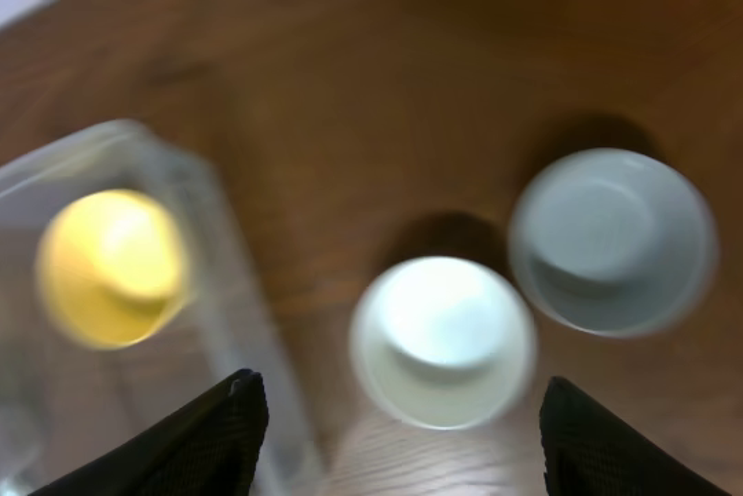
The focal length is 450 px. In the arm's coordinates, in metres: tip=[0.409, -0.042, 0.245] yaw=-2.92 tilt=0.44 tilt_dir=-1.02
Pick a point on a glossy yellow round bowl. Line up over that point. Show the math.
Glossy yellow round bowl: at (113, 263)
Where the gripper would land: (447, 287)
Error right in the picture ≈ -0.256 m
Error up in the picture ≈ 0.016 m
Picture right, in the arm's axes = (cos(yaw), sin(yaw)) = (cos(-2.92), sin(-2.92)) = (-0.976, -0.220)
Picture up, in the arm's axes = (-sin(yaw), cos(yaw)) = (0.220, -0.976)
Move = error right * picture right + error up * picture up = -0.256 * (-0.976, -0.220) + 0.016 * (0.220, -0.976) = (0.253, 0.041) m
Target = tip + move = (0.409, -0.042) + (0.253, 0.041) = (0.662, -0.001) m
Distance to move = sqrt(0.253^2 + 0.041^2) = 0.256 m
Already lined up (within 0.02 m)? 0.256 >= 0.02, so no
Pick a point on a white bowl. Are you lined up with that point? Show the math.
White bowl: at (614, 250)
Where the gripper would land: (447, 287)
Error right in the picture ≈ 0.120 m
Error up in the picture ≈ 0.030 m
Picture right, in the arm's axes = (cos(yaw), sin(yaw)) = (cos(-2.92), sin(-2.92)) = (-0.976, -0.220)
Picture up, in the arm's axes = (-sin(yaw), cos(yaw)) = (0.220, -0.976)
Move = error right * picture right + error up * picture up = 0.120 * (-0.976, -0.220) + 0.030 * (0.220, -0.976) = (-0.111, -0.056) m
Target = tip + move = (0.409, -0.042) + (-0.111, -0.056) = (0.298, -0.098) m
Distance to move = sqrt((-0.111)^2 + (-0.056)^2) = 0.124 m
Lined up (within 0.02 m)? 0.124 >= 0.02, so no
